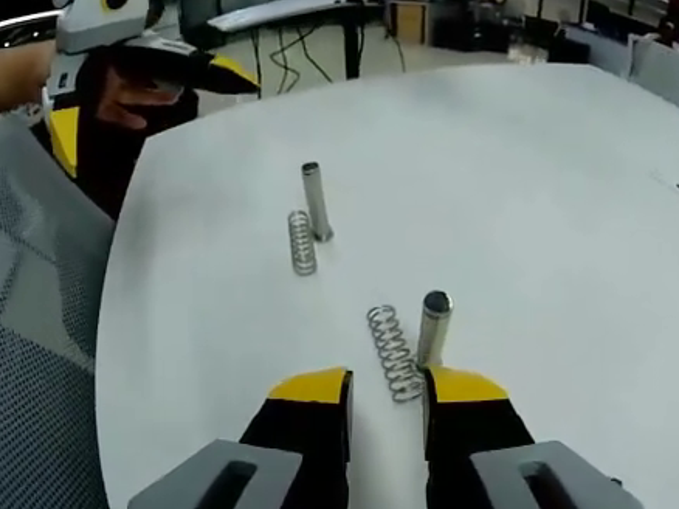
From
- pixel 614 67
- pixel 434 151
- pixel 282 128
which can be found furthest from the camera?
pixel 614 67

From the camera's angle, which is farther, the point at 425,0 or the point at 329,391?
the point at 425,0

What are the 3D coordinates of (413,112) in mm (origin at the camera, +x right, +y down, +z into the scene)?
(94, -184, 391)

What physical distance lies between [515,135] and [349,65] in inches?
21.81

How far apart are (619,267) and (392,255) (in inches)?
6.70

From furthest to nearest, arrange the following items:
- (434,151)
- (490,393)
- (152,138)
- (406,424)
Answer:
1. (152,138)
2. (434,151)
3. (406,424)
4. (490,393)

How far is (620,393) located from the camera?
115 mm

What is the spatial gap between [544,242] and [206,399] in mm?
239

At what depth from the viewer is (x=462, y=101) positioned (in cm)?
41.5

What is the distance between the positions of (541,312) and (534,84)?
0.55 metres

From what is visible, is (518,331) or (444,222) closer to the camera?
(518,331)

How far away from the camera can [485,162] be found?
11.31 inches

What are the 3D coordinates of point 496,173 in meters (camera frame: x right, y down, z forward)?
(0.145, -0.074, 0.272)

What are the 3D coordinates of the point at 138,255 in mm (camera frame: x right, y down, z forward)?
(-172, 4, 242)

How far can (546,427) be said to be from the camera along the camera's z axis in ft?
0.39

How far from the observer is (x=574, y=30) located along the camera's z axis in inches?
110.37

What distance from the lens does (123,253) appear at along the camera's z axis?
0.25 meters

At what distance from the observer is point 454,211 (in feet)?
0.78

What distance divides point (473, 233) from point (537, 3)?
5926 millimetres

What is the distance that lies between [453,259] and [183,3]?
20.211ft

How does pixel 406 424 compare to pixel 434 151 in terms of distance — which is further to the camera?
pixel 434 151

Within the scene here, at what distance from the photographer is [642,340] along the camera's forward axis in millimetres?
131

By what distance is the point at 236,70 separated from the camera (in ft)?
0.73
